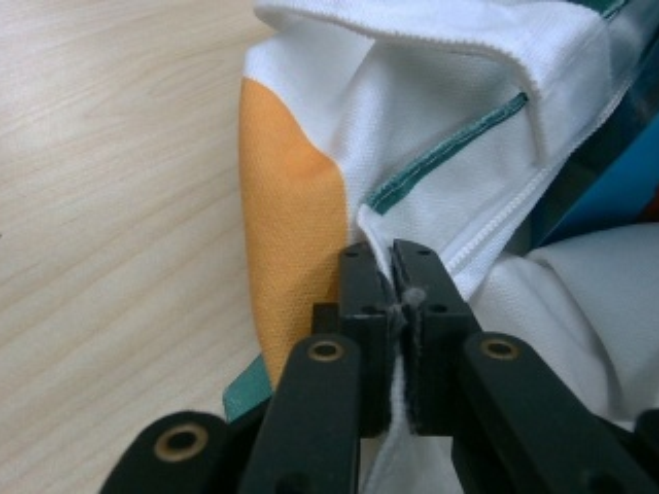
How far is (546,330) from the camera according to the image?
10.9 centimetres

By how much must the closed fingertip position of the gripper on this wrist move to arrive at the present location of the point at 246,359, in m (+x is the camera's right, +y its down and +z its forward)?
(-0.040, 0.027, 0.026)

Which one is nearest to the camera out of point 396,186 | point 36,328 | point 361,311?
point 361,311

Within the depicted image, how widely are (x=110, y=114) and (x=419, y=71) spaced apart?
13.6cm

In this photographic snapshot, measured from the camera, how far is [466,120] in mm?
115

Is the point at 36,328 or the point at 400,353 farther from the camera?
the point at 36,328

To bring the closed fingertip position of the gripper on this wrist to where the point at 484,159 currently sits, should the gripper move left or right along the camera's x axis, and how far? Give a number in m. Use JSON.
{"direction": "right", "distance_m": 0.026}

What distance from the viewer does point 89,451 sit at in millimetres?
124

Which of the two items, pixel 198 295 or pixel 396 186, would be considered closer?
pixel 396 186

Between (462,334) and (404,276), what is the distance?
0.018m

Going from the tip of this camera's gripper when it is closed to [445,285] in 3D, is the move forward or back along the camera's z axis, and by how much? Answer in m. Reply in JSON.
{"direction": "back", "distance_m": 0.030}

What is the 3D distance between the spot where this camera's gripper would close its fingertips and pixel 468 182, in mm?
33

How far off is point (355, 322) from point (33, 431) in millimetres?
107

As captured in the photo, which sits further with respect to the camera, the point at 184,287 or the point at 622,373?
the point at 184,287

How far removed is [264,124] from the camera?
0.117 m

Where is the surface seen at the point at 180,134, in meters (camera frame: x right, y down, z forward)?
(-0.060, -0.046, 0.184)

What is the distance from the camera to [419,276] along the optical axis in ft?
0.285

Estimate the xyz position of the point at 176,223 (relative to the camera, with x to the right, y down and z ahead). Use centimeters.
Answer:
(-5.5, -0.8, 16.2)

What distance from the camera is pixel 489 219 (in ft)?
0.374

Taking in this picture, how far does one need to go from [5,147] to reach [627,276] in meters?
0.212

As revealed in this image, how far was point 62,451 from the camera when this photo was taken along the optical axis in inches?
4.88

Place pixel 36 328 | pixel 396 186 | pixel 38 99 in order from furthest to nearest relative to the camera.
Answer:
pixel 38 99 → pixel 36 328 → pixel 396 186

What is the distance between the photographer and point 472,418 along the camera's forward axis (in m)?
0.068

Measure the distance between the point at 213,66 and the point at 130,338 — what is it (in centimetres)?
12.8

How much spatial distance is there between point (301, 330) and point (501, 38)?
7.7 centimetres

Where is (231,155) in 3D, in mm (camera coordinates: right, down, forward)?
(-39, -36, 180)

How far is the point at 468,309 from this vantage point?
76 mm
